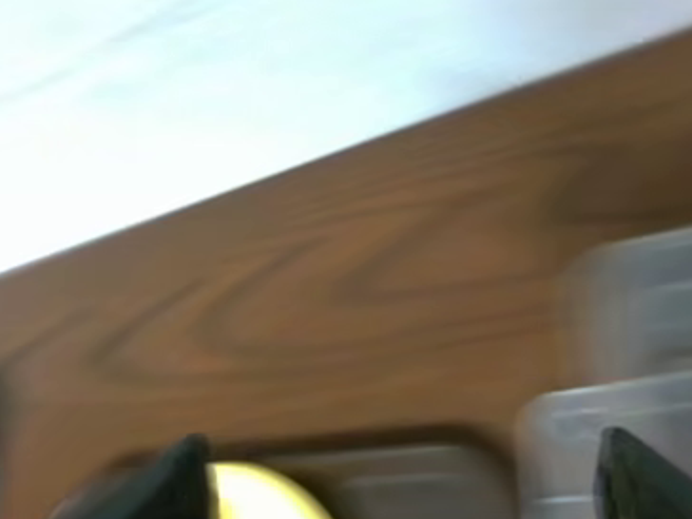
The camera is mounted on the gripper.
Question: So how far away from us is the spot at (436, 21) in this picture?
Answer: 33.6 cm

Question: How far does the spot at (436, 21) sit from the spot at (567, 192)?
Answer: 11.9 cm

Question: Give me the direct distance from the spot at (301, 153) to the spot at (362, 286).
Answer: 11.3 cm

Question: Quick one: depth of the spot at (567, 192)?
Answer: 33.7 cm

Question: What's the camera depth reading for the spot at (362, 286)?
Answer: 37.4 cm

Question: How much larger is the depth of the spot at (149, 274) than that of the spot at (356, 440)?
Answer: 13.4 cm

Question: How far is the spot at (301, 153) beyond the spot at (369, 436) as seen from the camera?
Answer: 9.9 cm

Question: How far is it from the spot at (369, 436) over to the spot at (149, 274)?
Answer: 22.5 cm

